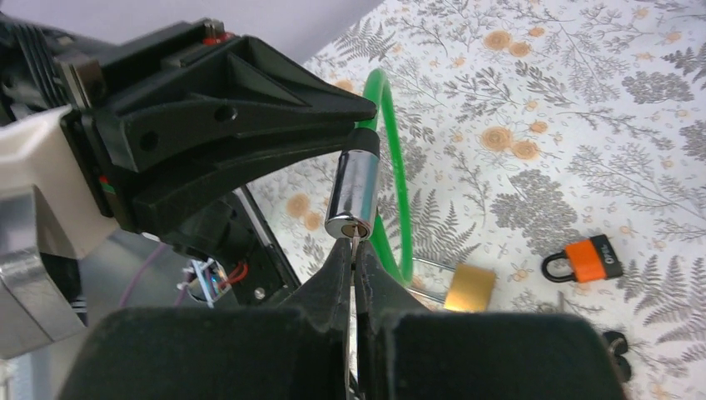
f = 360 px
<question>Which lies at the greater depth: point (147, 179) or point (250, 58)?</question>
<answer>point (250, 58)</answer>
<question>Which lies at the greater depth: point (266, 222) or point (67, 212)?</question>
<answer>point (266, 222)</answer>
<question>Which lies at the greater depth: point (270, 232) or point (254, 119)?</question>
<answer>point (270, 232)</answer>
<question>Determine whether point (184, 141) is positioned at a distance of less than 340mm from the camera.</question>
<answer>yep</answer>
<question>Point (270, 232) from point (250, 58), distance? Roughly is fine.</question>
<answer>390mm</answer>
